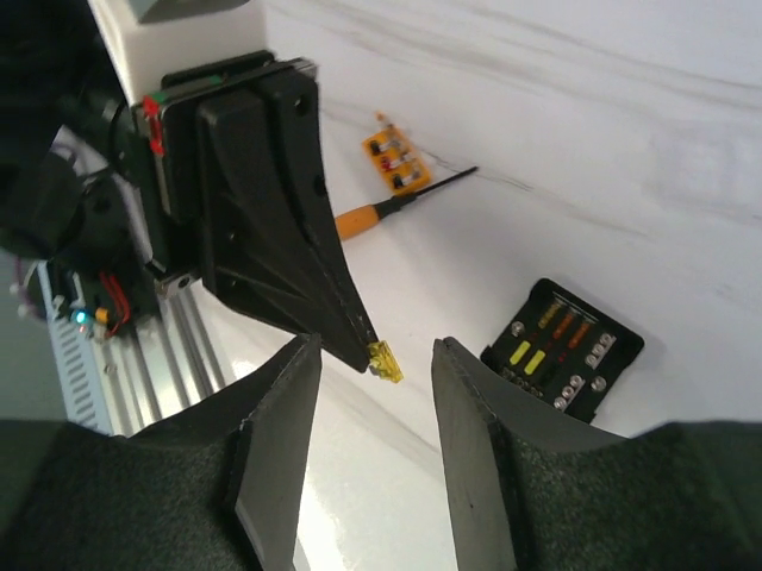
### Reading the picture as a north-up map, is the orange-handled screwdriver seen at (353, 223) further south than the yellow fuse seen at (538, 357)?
no

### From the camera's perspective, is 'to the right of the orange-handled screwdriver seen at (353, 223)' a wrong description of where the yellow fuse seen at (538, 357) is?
no

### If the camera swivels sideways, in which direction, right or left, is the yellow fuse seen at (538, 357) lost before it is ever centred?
left

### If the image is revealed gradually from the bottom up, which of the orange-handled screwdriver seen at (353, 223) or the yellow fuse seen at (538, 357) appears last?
the orange-handled screwdriver

